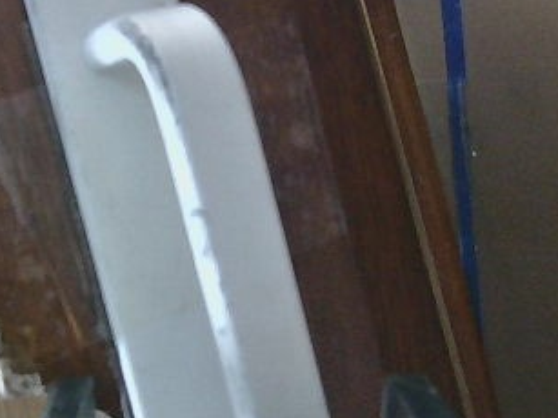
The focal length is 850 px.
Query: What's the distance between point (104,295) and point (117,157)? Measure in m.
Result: roughly 0.023m
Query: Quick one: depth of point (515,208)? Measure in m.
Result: roughly 0.305m
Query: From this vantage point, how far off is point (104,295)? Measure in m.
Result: roughly 0.141m
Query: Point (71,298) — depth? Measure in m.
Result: roughly 0.142m
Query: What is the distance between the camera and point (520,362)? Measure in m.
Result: roughly 0.325m
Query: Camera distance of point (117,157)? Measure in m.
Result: roughly 0.141m
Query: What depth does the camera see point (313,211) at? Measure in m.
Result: roughly 0.166m
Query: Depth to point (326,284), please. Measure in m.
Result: roughly 0.167m
